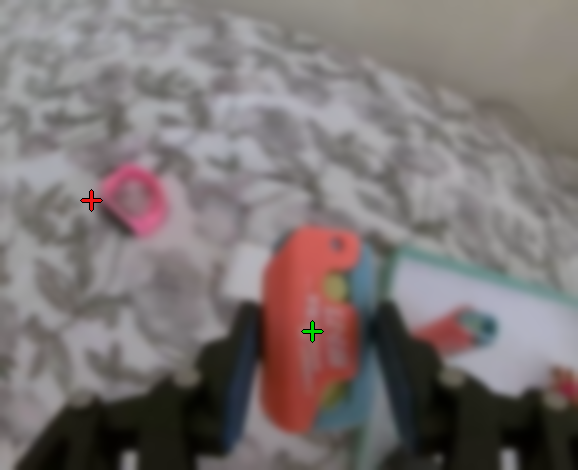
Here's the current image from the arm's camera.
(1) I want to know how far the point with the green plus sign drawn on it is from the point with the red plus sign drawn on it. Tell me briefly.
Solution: Close to 25.3 centimetres.
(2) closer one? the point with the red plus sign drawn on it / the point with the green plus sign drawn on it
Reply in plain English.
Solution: Should be the point with the green plus sign drawn on it.
